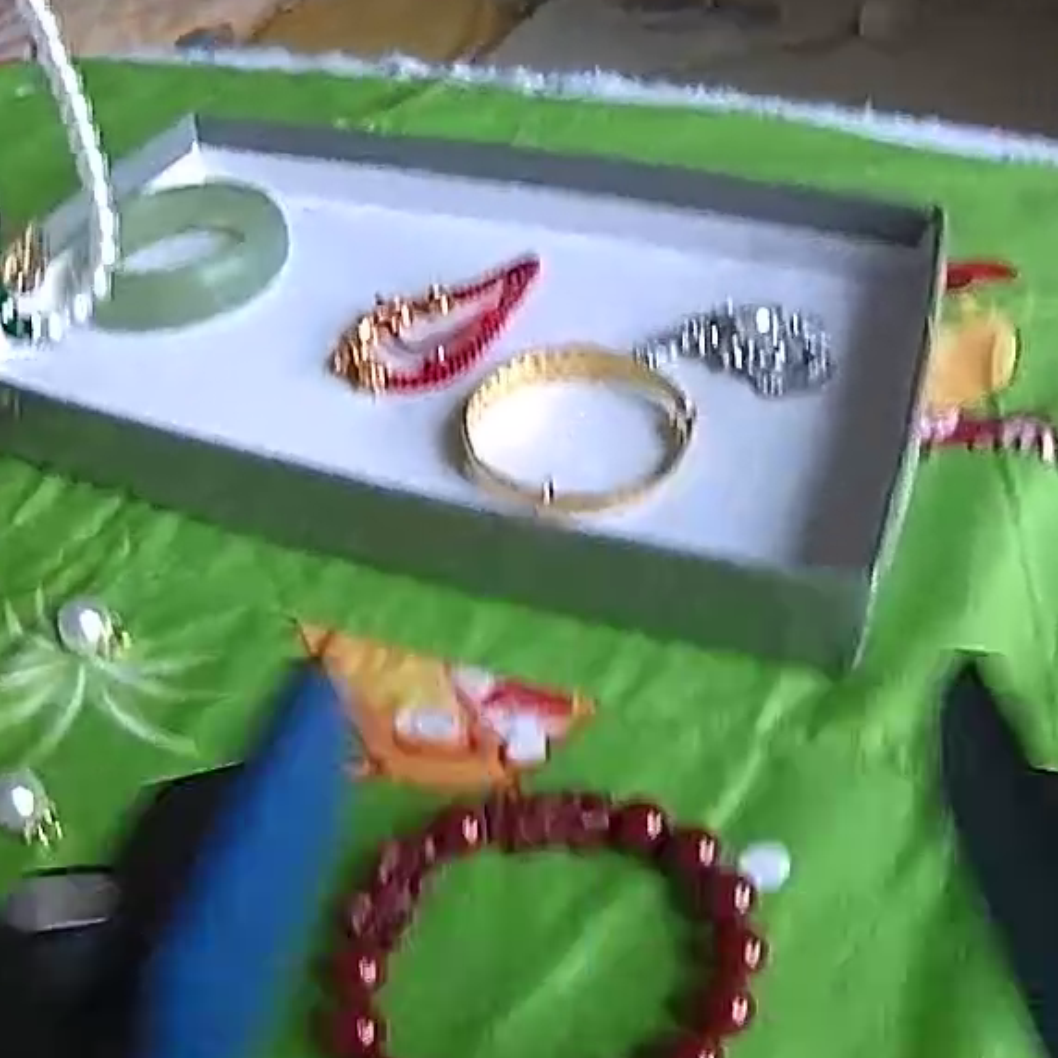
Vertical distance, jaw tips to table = 91 mm.
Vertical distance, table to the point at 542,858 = 0 mm.
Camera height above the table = 199 mm.
